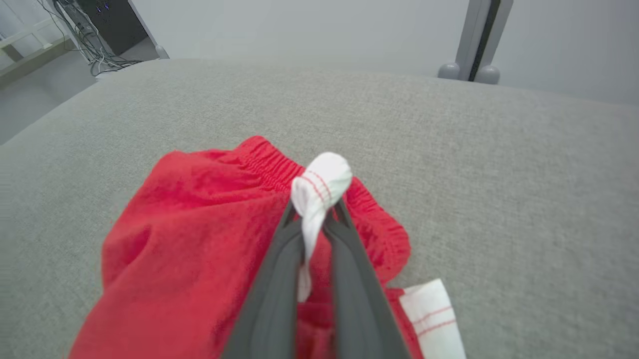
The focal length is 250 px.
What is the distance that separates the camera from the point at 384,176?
0.540ft

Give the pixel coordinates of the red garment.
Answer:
[189, 240]

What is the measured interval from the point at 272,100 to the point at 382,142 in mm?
129

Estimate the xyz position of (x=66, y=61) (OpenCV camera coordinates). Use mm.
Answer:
(-2061, -942, 1915)

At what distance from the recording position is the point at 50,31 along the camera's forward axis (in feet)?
6.238

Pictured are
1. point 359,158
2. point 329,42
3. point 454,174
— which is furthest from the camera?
point 329,42

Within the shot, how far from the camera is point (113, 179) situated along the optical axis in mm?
211

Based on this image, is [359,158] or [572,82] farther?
[572,82]

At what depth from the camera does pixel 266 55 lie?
0.680 meters

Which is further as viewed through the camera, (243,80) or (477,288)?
(243,80)

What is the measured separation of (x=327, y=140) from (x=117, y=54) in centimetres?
212.8

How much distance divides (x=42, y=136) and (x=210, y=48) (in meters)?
0.593

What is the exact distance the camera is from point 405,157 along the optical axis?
6.84 inches

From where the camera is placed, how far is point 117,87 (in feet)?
1.206

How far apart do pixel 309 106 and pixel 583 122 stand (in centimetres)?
22.4

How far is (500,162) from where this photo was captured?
0.159 meters

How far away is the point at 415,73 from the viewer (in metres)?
0.517

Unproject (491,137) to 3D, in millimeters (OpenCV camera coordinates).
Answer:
(129, -28, 177)
